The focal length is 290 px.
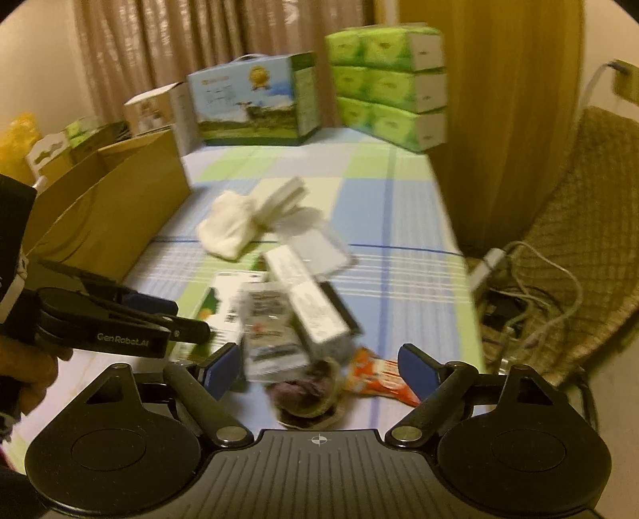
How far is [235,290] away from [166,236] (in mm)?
218

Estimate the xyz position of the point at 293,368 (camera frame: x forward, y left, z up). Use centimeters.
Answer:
(19.7, 1.6, -6.3)

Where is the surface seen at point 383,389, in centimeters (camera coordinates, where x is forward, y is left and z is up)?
(20.7, -4.9, -8.4)

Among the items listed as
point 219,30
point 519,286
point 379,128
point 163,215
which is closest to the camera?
point 163,215

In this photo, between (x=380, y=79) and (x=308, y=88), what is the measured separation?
0.158 metres

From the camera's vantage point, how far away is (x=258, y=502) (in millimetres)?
39

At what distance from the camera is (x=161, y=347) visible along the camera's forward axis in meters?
0.160

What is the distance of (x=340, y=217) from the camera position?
395 mm

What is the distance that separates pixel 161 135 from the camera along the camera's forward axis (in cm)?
38.5

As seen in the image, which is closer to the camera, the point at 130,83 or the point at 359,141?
the point at 359,141

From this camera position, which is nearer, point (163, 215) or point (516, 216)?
point (163, 215)

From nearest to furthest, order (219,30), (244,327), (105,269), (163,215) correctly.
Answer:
(244,327) → (105,269) → (163,215) → (219,30)

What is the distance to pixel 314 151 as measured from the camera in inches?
22.51

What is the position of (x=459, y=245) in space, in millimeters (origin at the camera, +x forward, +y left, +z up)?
(845, -435, 94)

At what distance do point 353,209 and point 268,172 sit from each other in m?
0.204

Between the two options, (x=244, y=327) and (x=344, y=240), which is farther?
(x=344, y=240)

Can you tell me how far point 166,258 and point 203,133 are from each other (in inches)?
17.24

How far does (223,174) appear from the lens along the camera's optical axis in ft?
1.769

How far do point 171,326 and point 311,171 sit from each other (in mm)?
399

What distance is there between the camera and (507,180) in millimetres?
679

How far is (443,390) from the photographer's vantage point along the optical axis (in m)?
0.075

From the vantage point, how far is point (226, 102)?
0.569 m

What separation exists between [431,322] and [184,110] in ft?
2.355
